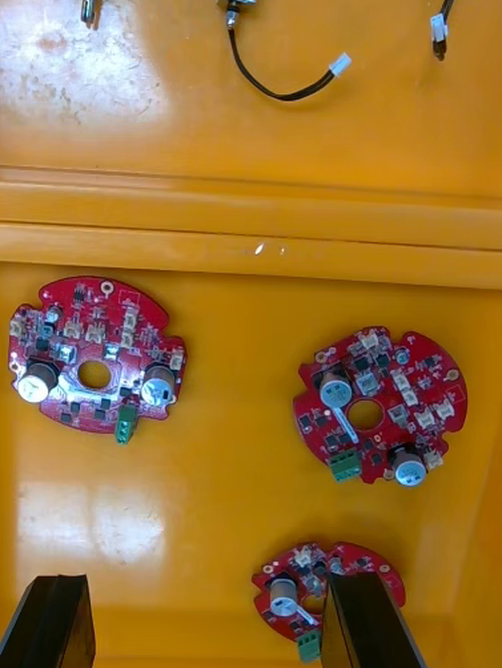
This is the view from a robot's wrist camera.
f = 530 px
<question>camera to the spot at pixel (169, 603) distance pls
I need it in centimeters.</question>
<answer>About 33 cm.</answer>
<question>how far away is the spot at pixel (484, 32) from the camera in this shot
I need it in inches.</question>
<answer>Estimated at 10 in.</answer>
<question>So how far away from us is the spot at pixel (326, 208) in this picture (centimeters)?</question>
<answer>Roughly 20 cm from the viewpoint.</answer>
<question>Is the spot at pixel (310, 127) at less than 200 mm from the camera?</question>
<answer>no</answer>
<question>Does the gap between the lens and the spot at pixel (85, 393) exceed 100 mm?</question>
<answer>yes</answer>
